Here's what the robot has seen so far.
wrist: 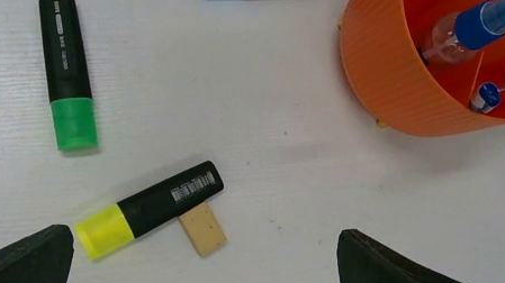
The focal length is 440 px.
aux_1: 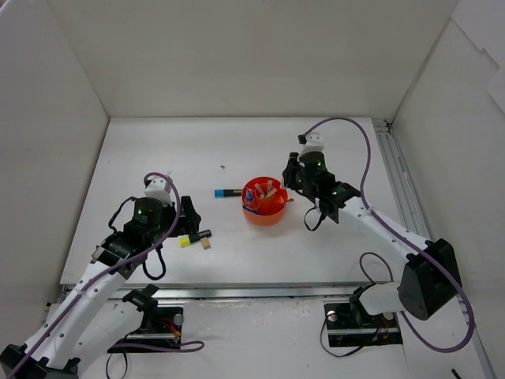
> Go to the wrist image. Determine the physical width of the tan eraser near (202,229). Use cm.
Approximately 2.2 cm.
